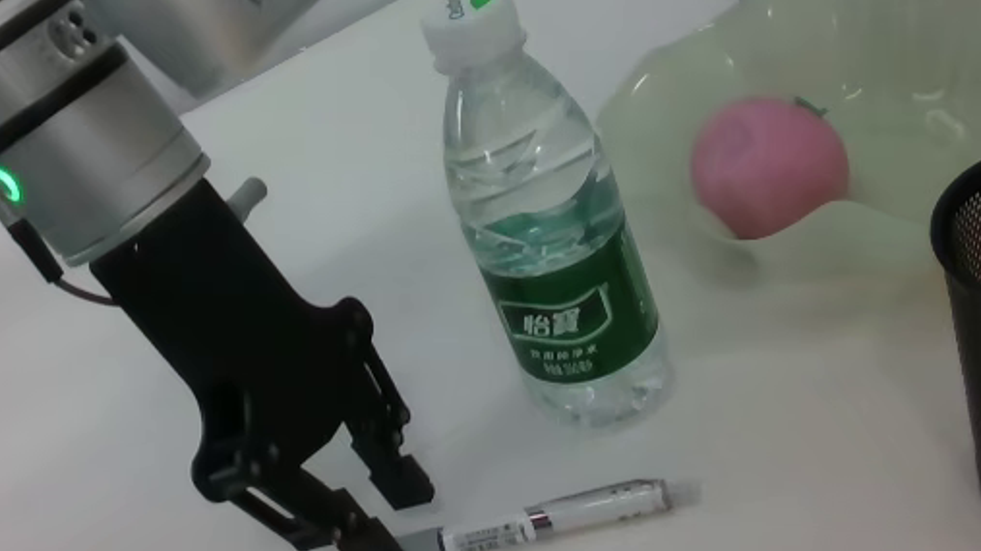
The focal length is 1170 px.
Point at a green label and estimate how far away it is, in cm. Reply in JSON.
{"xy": [581, 319], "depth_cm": 43.0}
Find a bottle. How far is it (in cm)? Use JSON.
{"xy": [531, 180], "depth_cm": 40.6}
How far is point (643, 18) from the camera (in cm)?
76.3
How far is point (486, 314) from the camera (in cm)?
55.2
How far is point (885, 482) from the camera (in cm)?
39.6
